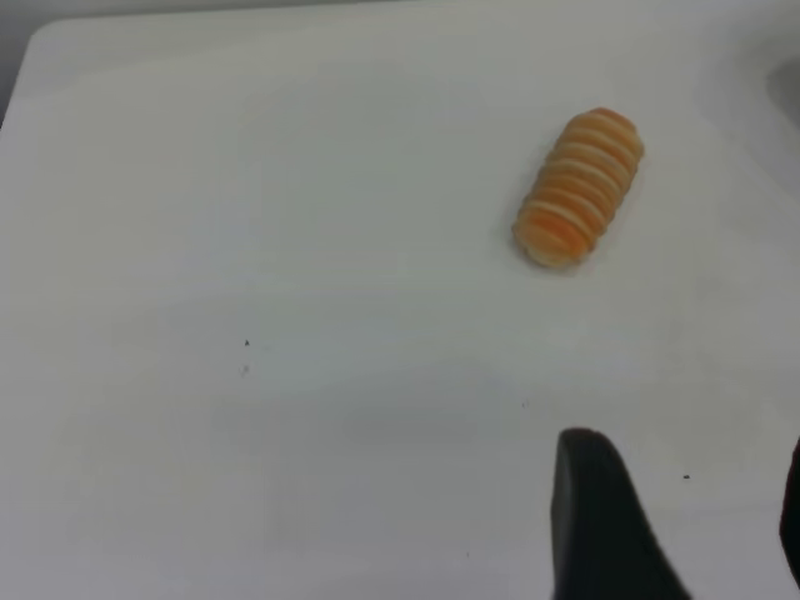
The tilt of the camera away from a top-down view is 32°.
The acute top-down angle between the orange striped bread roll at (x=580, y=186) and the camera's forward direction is 31°.
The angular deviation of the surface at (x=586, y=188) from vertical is 79°.
